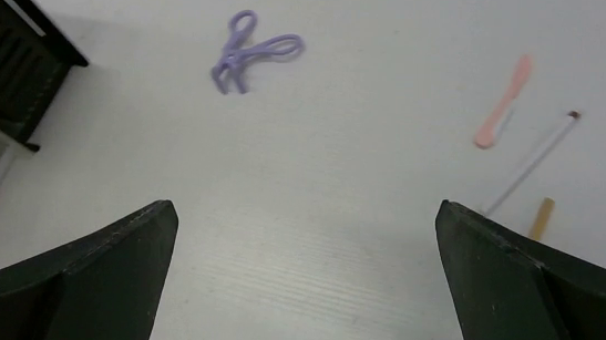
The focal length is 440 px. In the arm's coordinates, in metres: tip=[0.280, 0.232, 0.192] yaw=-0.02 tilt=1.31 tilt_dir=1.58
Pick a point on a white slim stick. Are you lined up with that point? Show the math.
White slim stick: at (520, 174)
Spot straight below the gripper: (340, 292)
Offset right in the image: about 0.143 m
Offset up in the image: about 0.085 m
Image right, in the arm's axes = (cos(yaw), sin(yaw)) = (cos(-0.02), sin(-0.02)) = (1.000, -0.020)
Image up, in the arm's axes = (-sin(yaw), cos(yaw)) = (0.020, 1.000)
Move = offset right * image right + offset up * image up = 0.143 * (1.000, -0.020) + 0.085 * (0.020, 1.000) = (0.145, 0.082) m
New position = tip + move = (0.280, 0.232) + (0.145, 0.082) = (0.425, 0.314) m
Distance to move = sqrt(0.145^2 + 0.082^2) = 0.167 m
Lined up (within 0.02 m)? 0.167 >= 0.02, so no
